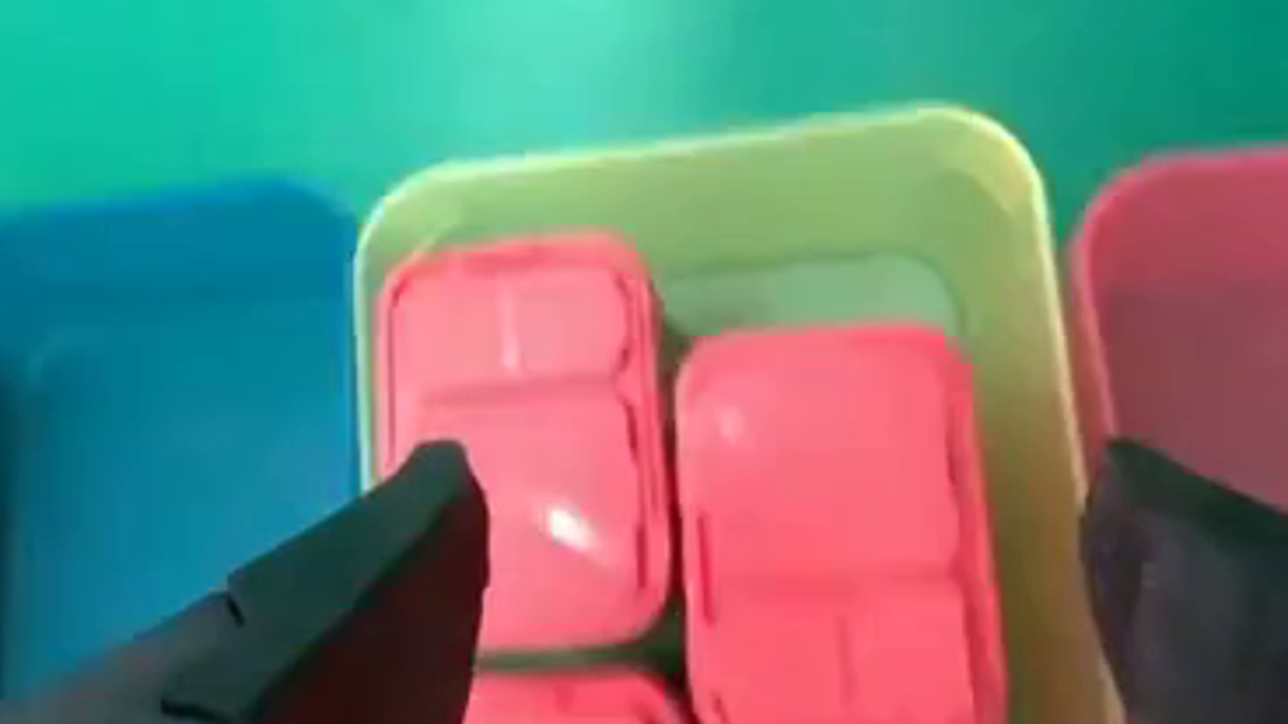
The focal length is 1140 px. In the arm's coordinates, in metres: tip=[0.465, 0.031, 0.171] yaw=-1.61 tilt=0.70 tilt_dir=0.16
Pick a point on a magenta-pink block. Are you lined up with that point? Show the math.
Magenta-pink block: pixel (848, 673)
Where the gripper would land if it went straight down: (818, 572)
Offset right in the image ≈ 0.004 m
Offset up in the image ≈ -0.014 m
Image right, in the arm's axes = (cos(yaw), sin(yaw)) = (cos(-1.61), sin(-1.61)) = (-0.039, -0.999)
Image up, in the arm's axes = (-sin(yaw), cos(yaw)) = (0.999, -0.039)
Move = offset right * image right + offset up * image up = 0.004 * (-0.039, -0.999) + (-0.014) * (0.999, -0.039) = (-0.014, -0.003) m
Target = tip + move = (0.465, 0.031) + (-0.014, -0.003) = (0.451, 0.028) m
Distance to move = sqrt((-0.014)^2 + (-0.003)^2) = 0.014 m
Lined up (within 0.02 m)? 0.014 < 0.02, so yes
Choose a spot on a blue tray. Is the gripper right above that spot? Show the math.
Blue tray: pixel (54, 417)
Where the gripper would land if it went straight down: (818, 572)
Offset right in the image ≈ -0.191 m
Offset up in the image ≈ 0.048 m
Image right, in the arm's axes = (cos(yaw), sin(yaw)) = (cos(-1.61), sin(-1.61)) = (-0.039, -0.999)
Image up, in the arm's axes = (-sin(yaw), cos(yaw)) = (0.999, -0.039)
Move = offset right * image right + offset up * image up = -0.191 * (-0.039, -0.999) + 0.048 * (0.999, -0.039) = (0.055, 0.189) m
Target = tip + move = (0.465, 0.031) + (0.055, 0.189) = (0.520, 0.220) m
Distance to move = sqrt(0.055^2 + 0.189^2) = 0.197 m
Lined up (within 0.02 m)? 0.197 >= 0.02, so no
